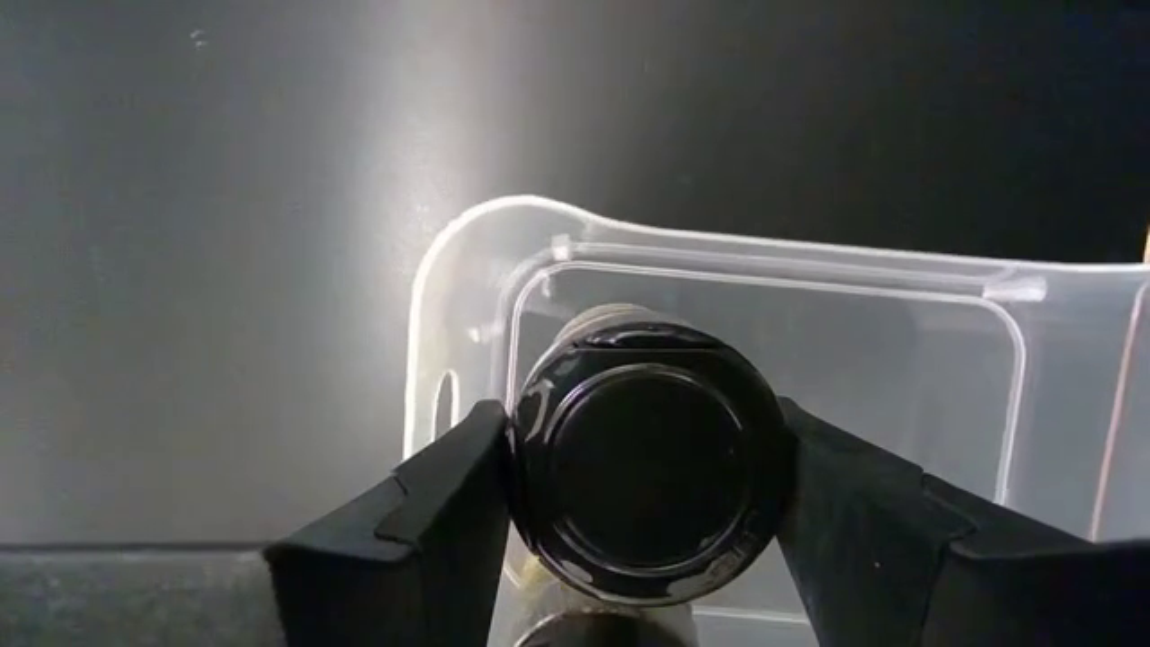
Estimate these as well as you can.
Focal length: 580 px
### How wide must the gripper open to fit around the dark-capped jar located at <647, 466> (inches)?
1.8 inches.

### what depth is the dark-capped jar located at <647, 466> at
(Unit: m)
0.091 meters.

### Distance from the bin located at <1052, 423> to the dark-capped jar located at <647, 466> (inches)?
7.6 inches.

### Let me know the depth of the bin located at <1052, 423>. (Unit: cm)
20.5 centimeters.

